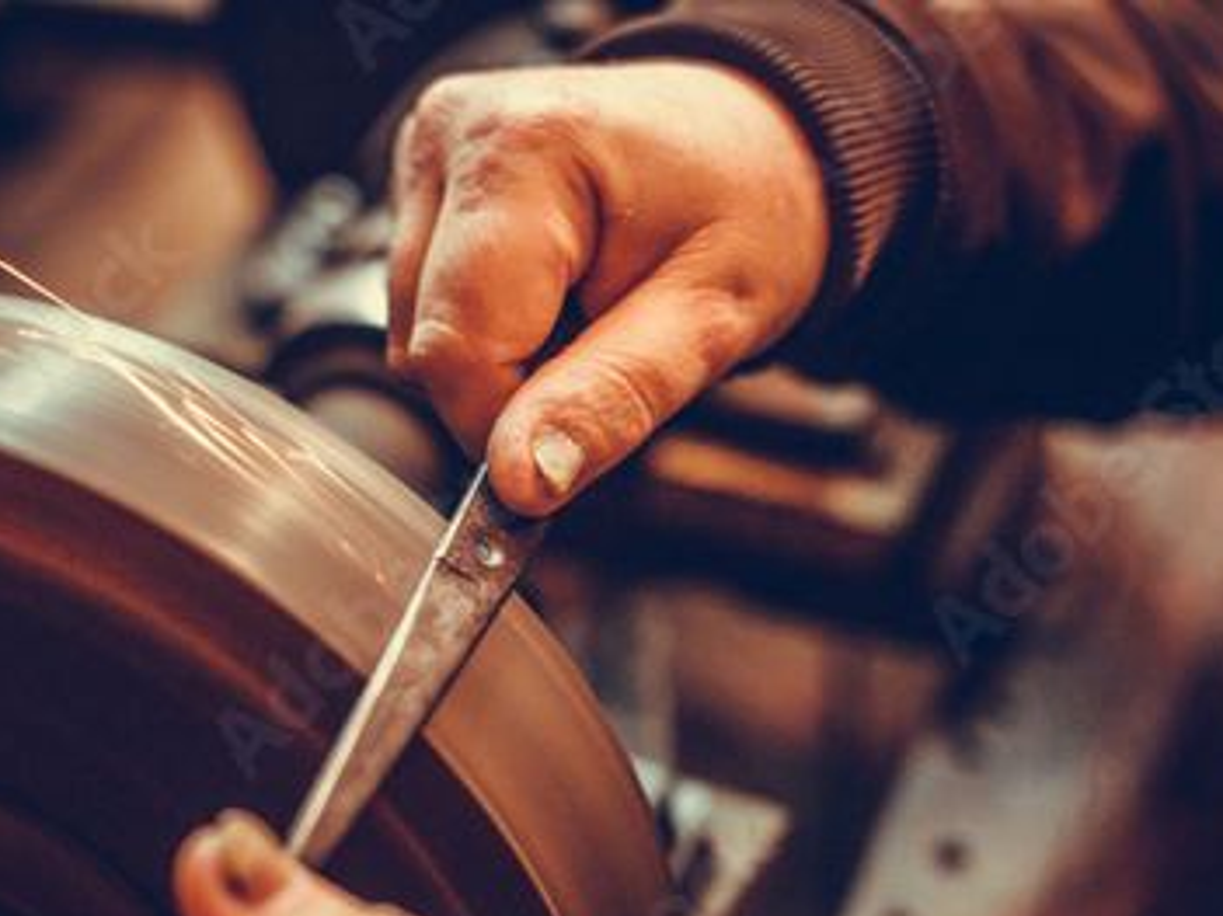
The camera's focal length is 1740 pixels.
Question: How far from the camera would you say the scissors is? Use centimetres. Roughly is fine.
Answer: Approx. 36 cm.

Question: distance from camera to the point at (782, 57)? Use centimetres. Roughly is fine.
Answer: Approx. 46 cm.

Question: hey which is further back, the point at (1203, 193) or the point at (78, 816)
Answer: The point at (1203, 193).

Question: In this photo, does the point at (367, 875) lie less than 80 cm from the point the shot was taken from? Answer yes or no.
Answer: Yes.

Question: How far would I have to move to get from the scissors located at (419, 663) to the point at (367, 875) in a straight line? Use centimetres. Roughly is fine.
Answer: Approx. 5 cm.

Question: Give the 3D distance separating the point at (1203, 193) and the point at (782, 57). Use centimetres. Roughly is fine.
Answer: Approx. 15 cm.

